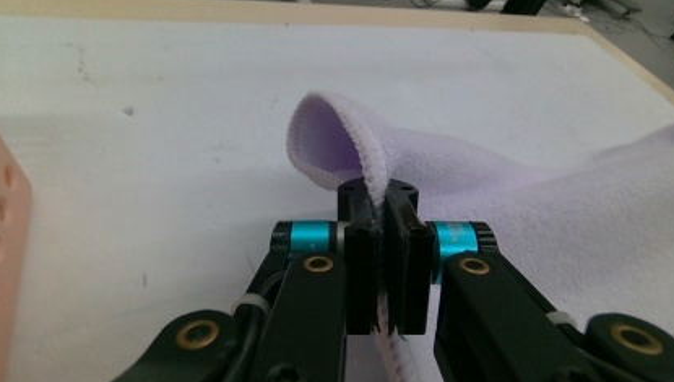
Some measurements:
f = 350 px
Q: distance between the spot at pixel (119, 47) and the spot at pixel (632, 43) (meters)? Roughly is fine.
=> 3.18 m.
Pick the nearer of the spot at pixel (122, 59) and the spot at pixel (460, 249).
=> The spot at pixel (460, 249).
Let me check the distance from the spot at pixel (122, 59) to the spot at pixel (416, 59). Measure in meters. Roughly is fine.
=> 0.22 m.
